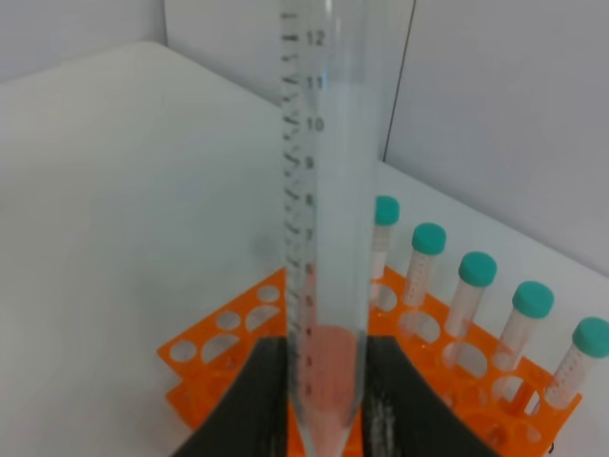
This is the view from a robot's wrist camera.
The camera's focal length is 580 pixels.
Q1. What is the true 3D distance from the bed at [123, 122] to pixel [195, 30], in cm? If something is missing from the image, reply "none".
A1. none

Q2. What distance separates the rack at [228, 352] from the camera, in cm? If something is missing from the image, reply "none".
A2. 40.8 cm

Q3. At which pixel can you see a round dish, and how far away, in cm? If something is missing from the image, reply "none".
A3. none

